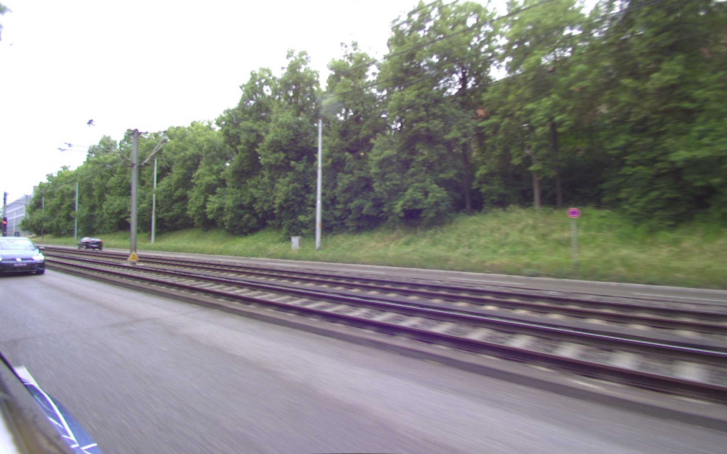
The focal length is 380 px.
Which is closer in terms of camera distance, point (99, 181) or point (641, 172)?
point (641, 172)

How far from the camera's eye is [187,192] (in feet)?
143

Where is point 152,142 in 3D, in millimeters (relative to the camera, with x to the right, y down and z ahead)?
(-29327, -11492, 53852)

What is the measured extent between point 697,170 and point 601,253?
194 inches

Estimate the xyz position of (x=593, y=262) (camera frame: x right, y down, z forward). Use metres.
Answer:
(10.07, 1.54, 16.18)

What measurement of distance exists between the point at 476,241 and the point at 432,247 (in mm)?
2505

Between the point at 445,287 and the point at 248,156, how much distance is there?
3042 cm

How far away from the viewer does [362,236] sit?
27.9 metres

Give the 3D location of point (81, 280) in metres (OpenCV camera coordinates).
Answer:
(-9.57, 1.84, 13.08)

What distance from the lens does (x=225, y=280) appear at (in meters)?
13.4

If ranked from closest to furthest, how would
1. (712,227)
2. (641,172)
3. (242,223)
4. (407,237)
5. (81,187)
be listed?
(712,227) < (641,172) < (407,237) < (242,223) < (81,187)

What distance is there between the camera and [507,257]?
62.1ft

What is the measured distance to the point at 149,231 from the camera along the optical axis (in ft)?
178

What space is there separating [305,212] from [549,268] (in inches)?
816

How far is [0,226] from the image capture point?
5345cm

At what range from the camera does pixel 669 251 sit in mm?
15207

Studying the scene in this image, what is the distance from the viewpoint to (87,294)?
9812mm

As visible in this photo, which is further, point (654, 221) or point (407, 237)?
point (407, 237)

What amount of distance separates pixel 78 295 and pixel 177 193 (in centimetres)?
4098

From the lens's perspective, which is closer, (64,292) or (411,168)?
(64,292)

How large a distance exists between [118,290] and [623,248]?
762 inches

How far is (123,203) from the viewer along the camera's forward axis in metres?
58.3

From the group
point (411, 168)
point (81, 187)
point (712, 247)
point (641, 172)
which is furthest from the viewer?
point (81, 187)
